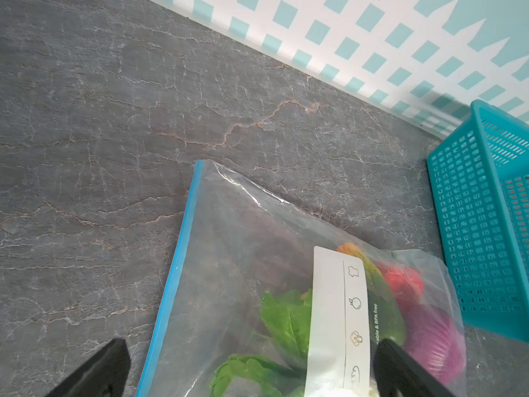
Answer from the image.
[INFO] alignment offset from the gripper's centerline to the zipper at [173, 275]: 73 mm left; 71 mm down
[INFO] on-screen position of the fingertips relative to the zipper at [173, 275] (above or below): below
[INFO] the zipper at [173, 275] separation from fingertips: 164 mm
